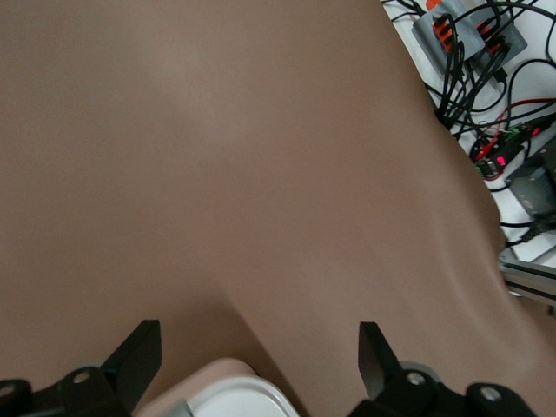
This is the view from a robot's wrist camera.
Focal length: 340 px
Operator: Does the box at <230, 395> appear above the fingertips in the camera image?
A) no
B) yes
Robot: A
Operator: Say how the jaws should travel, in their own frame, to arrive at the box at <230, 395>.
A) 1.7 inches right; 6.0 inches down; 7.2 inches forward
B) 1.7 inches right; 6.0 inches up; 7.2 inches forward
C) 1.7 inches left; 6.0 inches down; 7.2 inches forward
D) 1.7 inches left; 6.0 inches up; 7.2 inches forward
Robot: C
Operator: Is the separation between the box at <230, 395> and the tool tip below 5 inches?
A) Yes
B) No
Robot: B
